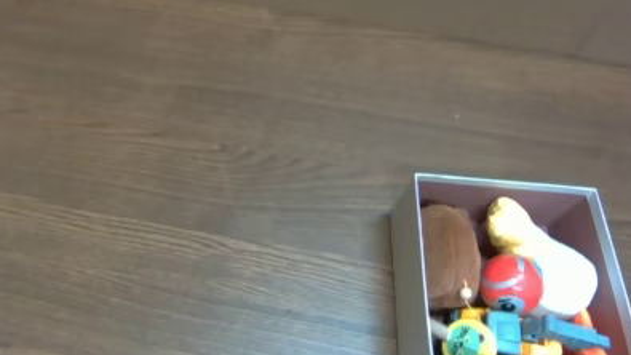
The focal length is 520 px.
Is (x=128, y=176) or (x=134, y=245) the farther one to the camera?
(x=128, y=176)

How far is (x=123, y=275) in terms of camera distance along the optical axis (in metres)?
0.536

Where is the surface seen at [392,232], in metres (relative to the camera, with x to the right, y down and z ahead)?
(0.086, 0.064, 0.615)

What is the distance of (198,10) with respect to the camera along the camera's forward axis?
750 mm

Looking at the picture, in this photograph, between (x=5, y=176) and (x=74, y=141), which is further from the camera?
(x=74, y=141)

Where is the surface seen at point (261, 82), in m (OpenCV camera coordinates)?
(-0.075, -0.127, 0.699)

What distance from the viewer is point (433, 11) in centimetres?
75.4

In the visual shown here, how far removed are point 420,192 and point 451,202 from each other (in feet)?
0.134

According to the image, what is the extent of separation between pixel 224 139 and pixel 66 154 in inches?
7.64

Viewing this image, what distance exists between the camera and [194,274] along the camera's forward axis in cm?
55.1

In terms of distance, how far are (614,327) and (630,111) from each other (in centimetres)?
36.7

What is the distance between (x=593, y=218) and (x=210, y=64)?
0.487 m

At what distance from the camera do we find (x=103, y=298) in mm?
520

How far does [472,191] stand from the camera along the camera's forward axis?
569 millimetres

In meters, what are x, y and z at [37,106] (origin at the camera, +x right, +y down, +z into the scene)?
(-0.355, -0.092, 0.625)

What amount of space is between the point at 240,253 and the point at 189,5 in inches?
15.55

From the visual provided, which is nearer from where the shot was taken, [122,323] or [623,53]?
[122,323]

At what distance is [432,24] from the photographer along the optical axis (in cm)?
77.4

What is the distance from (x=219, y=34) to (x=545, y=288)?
515mm

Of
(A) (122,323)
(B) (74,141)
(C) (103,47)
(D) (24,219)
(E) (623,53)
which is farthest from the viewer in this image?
(E) (623,53)

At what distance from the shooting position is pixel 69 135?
61.3 centimetres

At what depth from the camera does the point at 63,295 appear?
20.23 inches

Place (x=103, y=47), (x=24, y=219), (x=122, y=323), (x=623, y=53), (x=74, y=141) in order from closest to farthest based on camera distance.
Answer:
(x=122, y=323)
(x=24, y=219)
(x=74, y=141)
(x=103, y=47)
(x=623, y=53)
